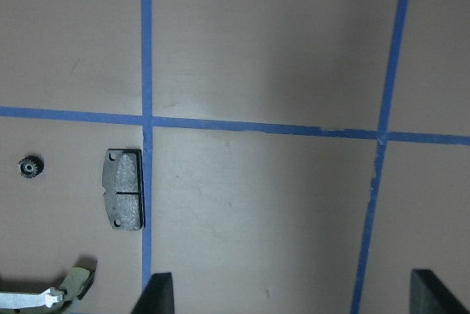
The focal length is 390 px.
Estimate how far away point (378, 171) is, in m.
0.41
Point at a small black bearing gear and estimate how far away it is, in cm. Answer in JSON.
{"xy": [31, 167], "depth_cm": 40.0}
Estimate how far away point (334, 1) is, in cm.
36.5
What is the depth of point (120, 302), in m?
0.45
